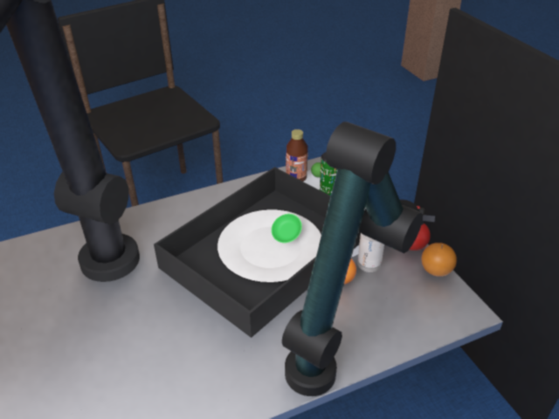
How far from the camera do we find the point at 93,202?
1143 millimetres

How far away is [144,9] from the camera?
2231 millimetres

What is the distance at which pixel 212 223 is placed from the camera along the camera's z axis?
4.539 ft

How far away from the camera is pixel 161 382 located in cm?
107.5

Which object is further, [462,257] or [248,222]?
[462,257]

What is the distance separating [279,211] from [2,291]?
66.6 cm

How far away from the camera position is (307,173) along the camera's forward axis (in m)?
1.57

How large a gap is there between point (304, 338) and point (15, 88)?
3138 mm

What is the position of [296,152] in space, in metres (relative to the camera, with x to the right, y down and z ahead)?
(0.045, -0.151, 1.497)

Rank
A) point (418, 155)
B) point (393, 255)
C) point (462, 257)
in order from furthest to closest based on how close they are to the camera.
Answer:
1. point (418, 155)
2. point (462, 257)
3. point (393, 255)

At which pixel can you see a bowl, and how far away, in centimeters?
[286,228], 138.2 centimeters

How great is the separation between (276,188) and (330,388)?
616mm

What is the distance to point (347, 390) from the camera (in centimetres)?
107.9

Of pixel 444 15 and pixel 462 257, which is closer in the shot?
pixel 462 257

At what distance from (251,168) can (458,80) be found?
1.37 metres

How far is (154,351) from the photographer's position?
1131 mm

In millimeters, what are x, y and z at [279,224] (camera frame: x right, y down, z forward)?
(1, 37, 1390)

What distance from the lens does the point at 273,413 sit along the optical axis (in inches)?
40.34
